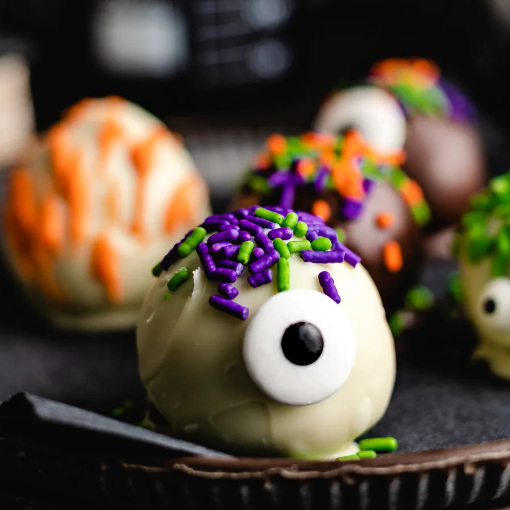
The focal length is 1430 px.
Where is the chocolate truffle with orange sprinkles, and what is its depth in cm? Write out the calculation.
Location: (99, 212)
Endpoints: (53, 321), (141, 109)
Size in the image = √((141 - 53)² + (321 - 109)²) = 230 px
Real size ≈ 4.1 cm
Depth = focal length · real size / size in the image = 1430 · 4.1 / 230 = 25.5 cm
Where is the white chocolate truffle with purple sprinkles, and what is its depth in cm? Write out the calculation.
Location: (265, 338)
Endpoints: (164, 258), (374, 422)
Size in the image = √((374 - 164)² + (422 - 258)²) = 266 px
Real size ≈ 3.7 cm
Depth = focal length · real size / size in the image = 1430 · 3.7 / 266 = 19.9 cm
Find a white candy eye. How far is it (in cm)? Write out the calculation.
Location: (298, 347)
Endpoints: (288, 403), (311, 291)
Size in the image = √((311 - 288)² + (403 - 291)²) = 114 px
Real size ≈ 1.6 cm
Depth = focal length · real size / size in the image = 1430 · 1.6 / 114 = 20.1 cm
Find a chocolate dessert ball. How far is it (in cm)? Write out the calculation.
Location: (347, 201)
Endpoints: (266, 142), (422, 256)
Size in the image = √((422 - 266)² + (256 - 142)²) = 193 px
Real size ≈ 3.3 cm
Depth = focal length · real size / size in the image = 1430 · 3.3 / 193 = 24.5 cm
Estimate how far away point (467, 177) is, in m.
0.300
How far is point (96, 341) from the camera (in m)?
0.254
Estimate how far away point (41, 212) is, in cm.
25.7
